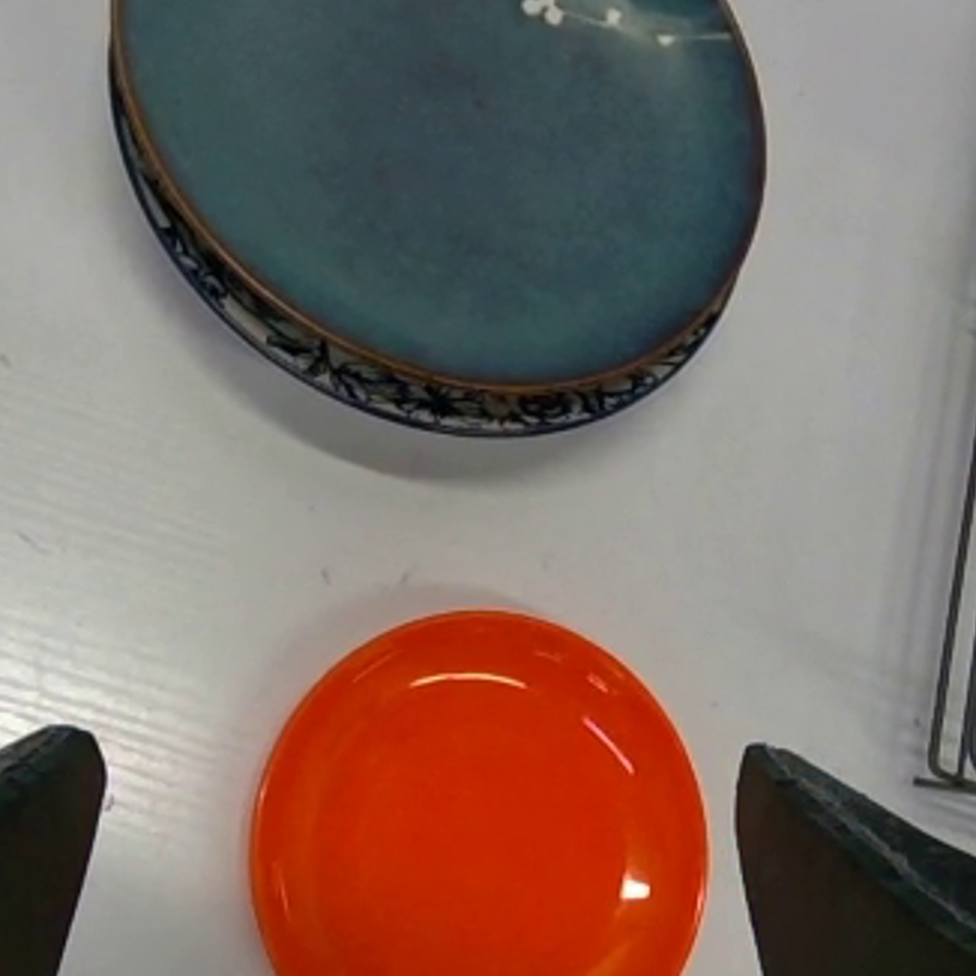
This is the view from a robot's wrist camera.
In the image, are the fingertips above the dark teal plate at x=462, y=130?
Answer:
No.
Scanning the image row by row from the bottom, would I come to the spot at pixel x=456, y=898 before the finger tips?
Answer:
Yes.
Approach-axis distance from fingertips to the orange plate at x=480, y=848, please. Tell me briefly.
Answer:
Around 101mm to go.
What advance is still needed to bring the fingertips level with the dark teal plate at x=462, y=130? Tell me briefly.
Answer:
Around 284mm to go.
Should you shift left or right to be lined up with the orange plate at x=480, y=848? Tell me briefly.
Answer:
From what I can see, right.
